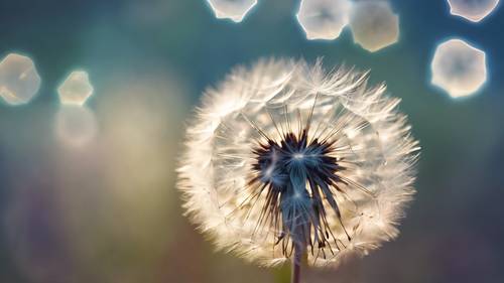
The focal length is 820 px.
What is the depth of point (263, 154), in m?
0.157
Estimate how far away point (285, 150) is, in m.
0.156
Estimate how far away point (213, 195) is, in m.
0.158
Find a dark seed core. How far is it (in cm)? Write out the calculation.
Position in the image: (299, 190)
Opposite edges: (286, 134), (318, 255)
Size in pixels = √((318 − 286)² + (255 − 134)²) = 125 px
Physical size ≈ 2.3 cm
Depth = focal length × physical size ÷ size in pixels = 820 × 2.3 ÷ 125 = 15.1 cm
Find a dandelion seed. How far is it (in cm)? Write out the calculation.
Position in the image: (297, 165)
Opposite edges: (182, 163), (412, 165)
Size in pixels = √((412 − 182)² + (165 − 163)²) = 230 px
Physical size ≈ 4.4 cm
Depth = focal length × physical size ÷ size in pixels = 820 × 4.4 ÷ 230 = 15.7 cm
